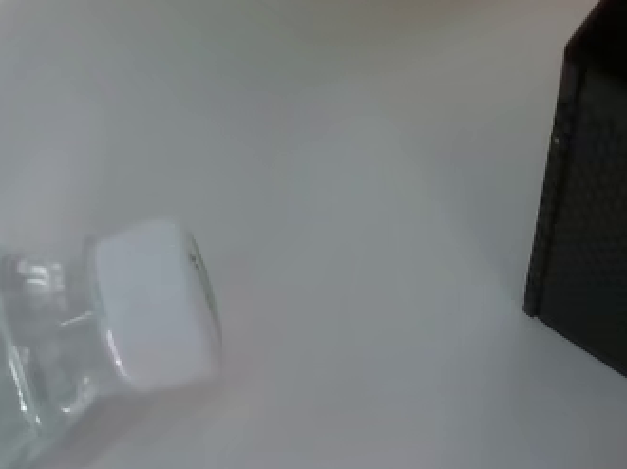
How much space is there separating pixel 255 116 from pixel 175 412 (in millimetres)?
73

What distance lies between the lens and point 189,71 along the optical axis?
0.919 ft

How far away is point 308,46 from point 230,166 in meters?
0.036

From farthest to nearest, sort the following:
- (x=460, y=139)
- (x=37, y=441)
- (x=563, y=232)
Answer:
(x=460, y=139)
(x=37, y=441)
(x=563, y=232)

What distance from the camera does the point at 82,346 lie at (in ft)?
0.725

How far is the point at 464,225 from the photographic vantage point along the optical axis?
25.6 cm

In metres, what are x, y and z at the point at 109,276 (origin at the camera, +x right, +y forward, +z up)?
(-0.038, 0.217, -0.008)

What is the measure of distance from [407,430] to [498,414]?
0.063 feet

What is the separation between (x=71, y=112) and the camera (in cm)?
27.9

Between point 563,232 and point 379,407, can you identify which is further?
point 379,407

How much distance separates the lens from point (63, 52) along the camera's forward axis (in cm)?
28.6

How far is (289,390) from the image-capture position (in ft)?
0.810

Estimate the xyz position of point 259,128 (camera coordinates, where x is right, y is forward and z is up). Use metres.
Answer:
(-0.013, 0.272, 0.025)

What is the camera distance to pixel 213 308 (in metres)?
0.246

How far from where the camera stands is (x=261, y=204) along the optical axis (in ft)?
0.867

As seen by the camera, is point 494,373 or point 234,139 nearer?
point 494,373

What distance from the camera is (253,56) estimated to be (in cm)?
28.0

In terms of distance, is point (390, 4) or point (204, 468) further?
point (390, 4)

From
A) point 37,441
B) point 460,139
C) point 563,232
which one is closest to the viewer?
point 563,232

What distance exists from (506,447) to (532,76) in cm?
8.7

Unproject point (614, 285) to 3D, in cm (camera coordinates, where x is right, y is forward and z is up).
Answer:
(5.2, 19.9, -0.9)

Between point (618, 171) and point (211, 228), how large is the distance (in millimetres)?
122
